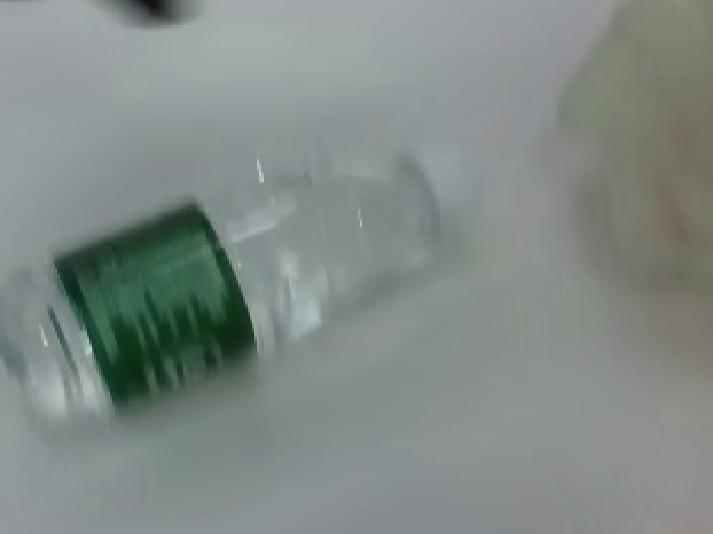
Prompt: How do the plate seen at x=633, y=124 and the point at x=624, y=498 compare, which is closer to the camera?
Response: point at x=624, y=498

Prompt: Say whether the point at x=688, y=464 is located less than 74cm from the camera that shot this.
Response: Yes

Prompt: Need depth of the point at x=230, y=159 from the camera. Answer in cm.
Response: 59.4

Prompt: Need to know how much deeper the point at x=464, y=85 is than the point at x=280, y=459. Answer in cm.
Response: 14.8

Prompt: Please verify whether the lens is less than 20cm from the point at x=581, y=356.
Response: No

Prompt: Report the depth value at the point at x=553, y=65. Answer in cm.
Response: 61.1

